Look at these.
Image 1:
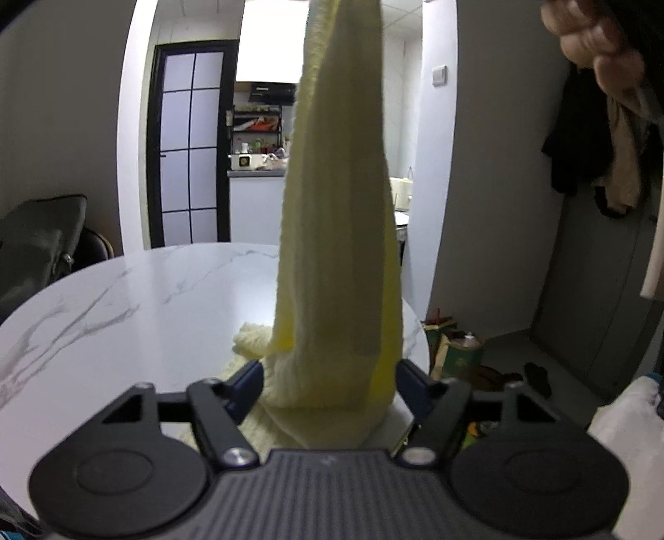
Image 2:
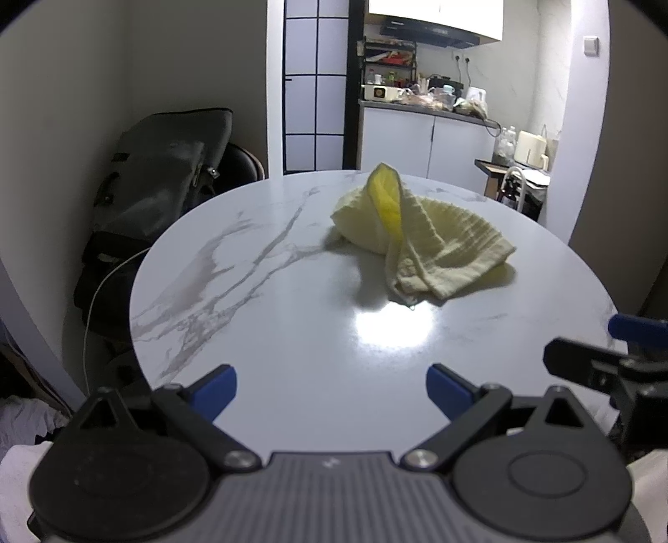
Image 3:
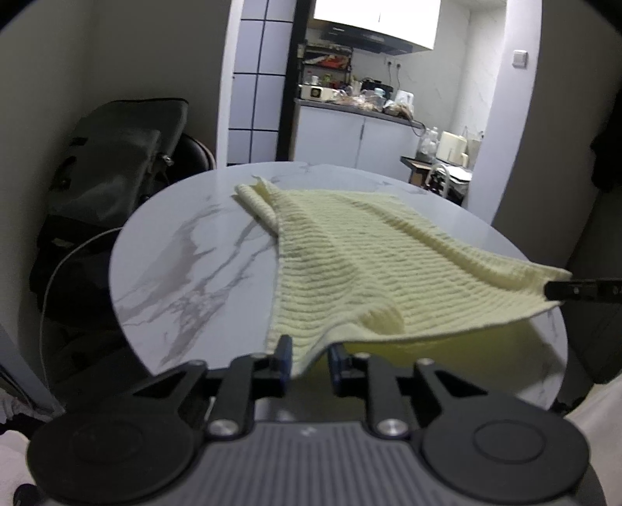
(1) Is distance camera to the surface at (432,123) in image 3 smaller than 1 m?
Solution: No.
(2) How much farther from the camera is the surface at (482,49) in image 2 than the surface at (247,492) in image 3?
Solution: 1.68 m.
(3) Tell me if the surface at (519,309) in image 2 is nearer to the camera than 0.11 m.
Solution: No.
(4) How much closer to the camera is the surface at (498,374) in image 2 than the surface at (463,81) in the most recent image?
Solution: 1.85 m.
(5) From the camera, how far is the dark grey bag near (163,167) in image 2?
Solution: Approximately 0.63 m.
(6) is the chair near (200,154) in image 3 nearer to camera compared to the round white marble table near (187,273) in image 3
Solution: No.
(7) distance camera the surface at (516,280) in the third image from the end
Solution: Approximately 1.43 m.
